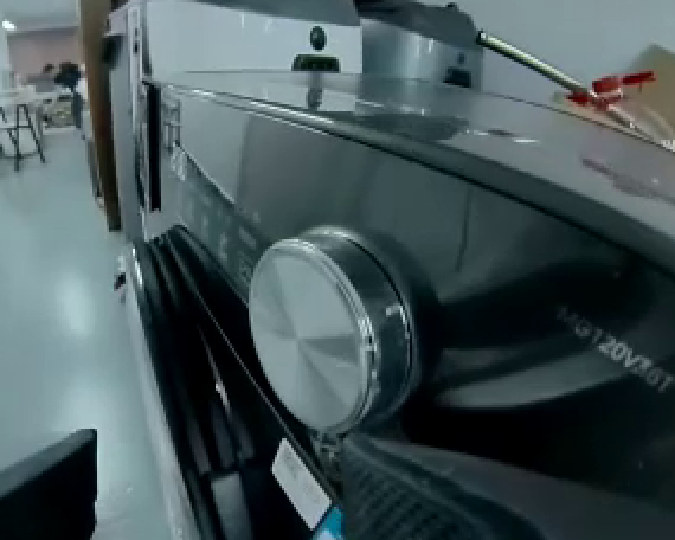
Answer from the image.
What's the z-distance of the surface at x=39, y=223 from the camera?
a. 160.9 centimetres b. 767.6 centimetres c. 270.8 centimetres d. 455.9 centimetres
a.
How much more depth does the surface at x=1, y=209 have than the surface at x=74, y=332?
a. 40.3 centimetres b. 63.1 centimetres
b.
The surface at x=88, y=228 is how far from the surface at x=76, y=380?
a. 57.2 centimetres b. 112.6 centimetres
b.
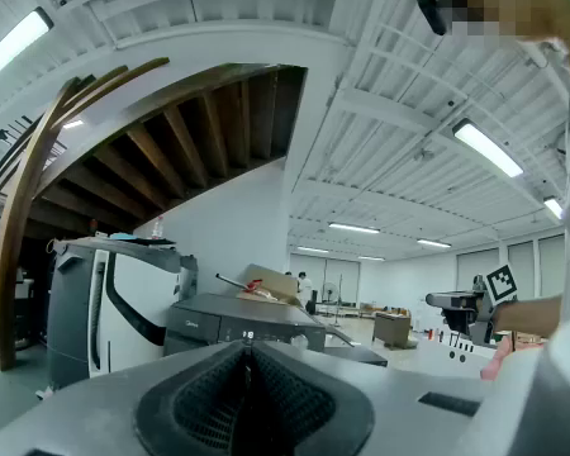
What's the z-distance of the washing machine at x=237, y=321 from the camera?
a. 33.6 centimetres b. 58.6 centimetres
b.
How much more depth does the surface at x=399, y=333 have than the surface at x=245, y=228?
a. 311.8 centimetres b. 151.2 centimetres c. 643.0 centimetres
b.
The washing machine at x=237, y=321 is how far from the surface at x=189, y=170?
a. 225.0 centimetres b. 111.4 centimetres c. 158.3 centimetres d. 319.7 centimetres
c.
